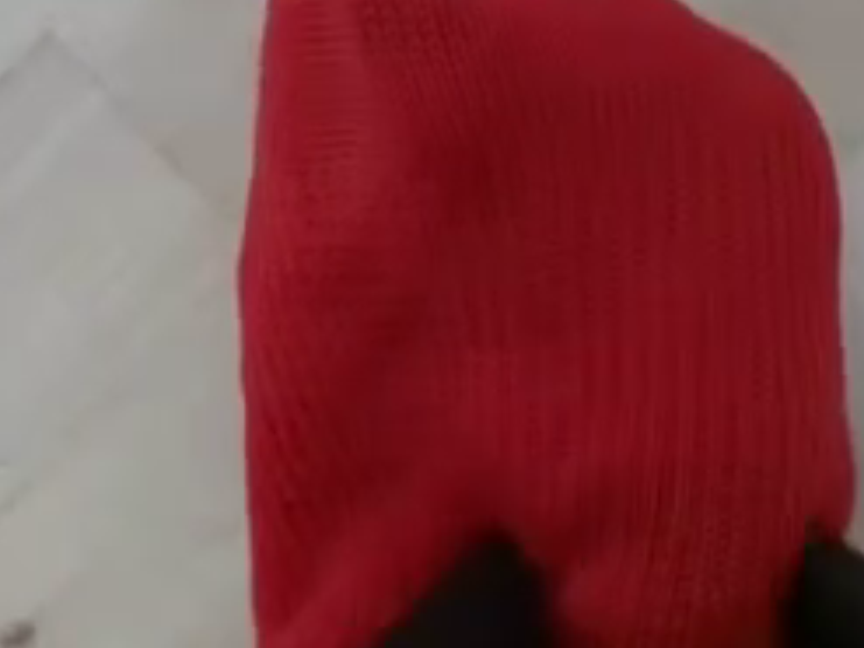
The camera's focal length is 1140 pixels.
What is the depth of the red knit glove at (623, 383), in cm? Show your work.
Real span: about 5.2 cm
Edge pixels: (246, 351), (842, 403)
Apparent span = sqrt((842 - 246)^2 + (403 - 351)^2) = 598 px
Distance = focal length * real span / apparent span = 1140 * 5.2 / 598 = 9.9 cm
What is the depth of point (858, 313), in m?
0.136
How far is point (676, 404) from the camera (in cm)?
9.1
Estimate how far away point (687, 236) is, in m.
0.094
